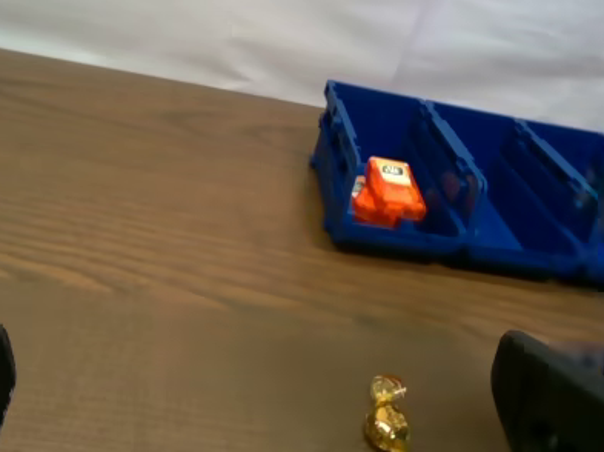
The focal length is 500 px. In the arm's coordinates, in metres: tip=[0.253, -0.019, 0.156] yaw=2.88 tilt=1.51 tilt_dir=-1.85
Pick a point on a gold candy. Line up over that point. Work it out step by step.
Gold candy: at (384, 426)
Where the gripper would land: below the image
Gap right in the image: about 0.101 m
Gap up in the image: about 0.095 m
Image right, in the arm's axes = (cos(yaw), sin(yaw)) = (cos(2.88), sin(2.88)) = (-0.966, 0.259)
Image up, in the arm's axes = (-sin(yaw), cos(yaw)) = (-0.259, -0.966)
Move = gap right * image right + gap up * image up = 0.101 * (-0.966, 0.259) + 0.095 * (-0.259, -0.966) = (-0.122, -0.066) m
Target = tip + move = (0.253, -0.019) + (-0.122, -0.066) = (0.131, -0.085) m
Length of the move = sqrt((-0.122)^2 + (-0.066)^2) = 0.139 m
Lined up before the move (within 0.02 m)? 0.139 >= 0.02, so no
